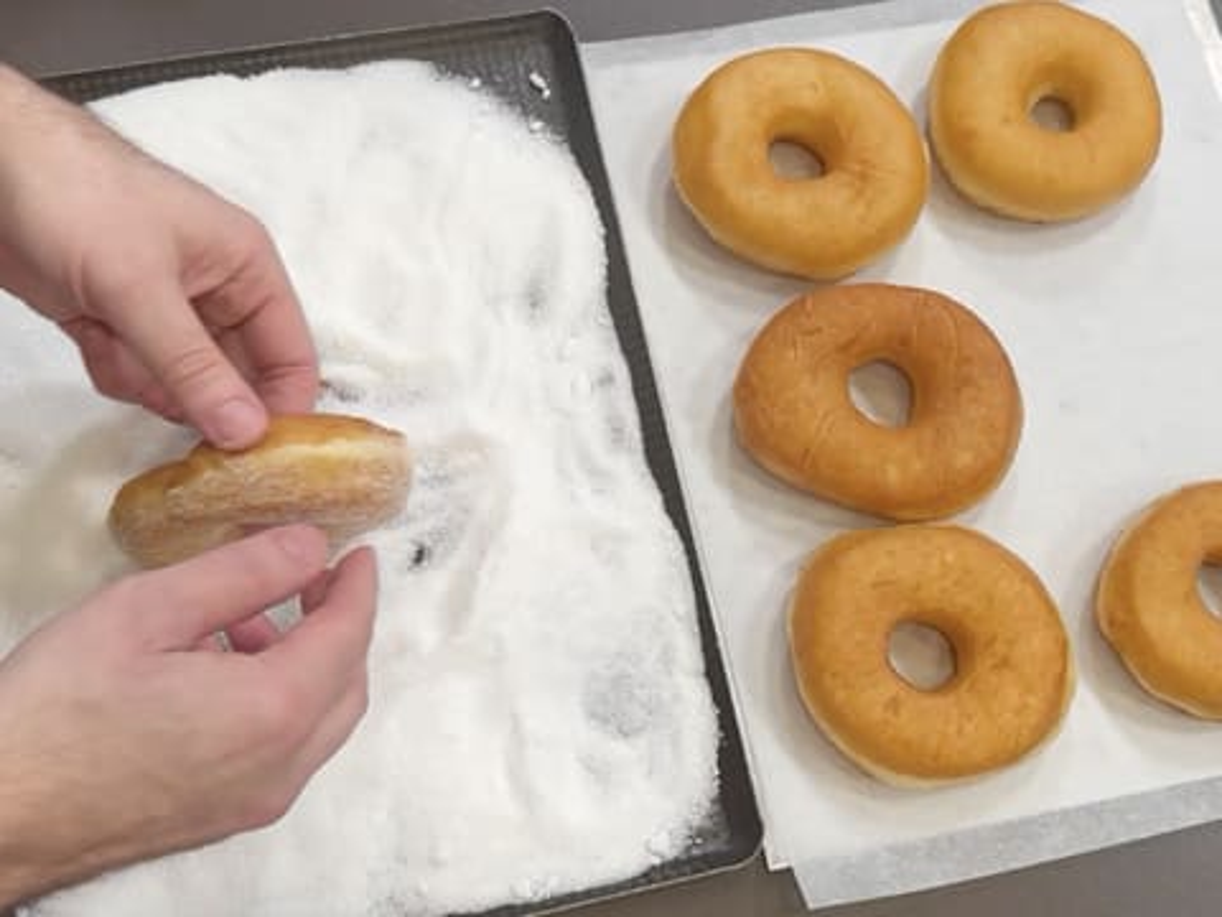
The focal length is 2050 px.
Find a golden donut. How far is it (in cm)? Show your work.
Position in the image: (266, 487)
Endpoints: (110, 523), (408, 457)
Size in pixels = √((408 - 110)² + (523 - 457)²) = 305 px
Physical size ≈ 9.3 cm
Distance = focal length × physical size / size in pixels = 2050 × 9.3 / 305 = 62.5 cm
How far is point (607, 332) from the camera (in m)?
0.738
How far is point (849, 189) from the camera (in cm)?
74.2
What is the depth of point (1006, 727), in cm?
66.3
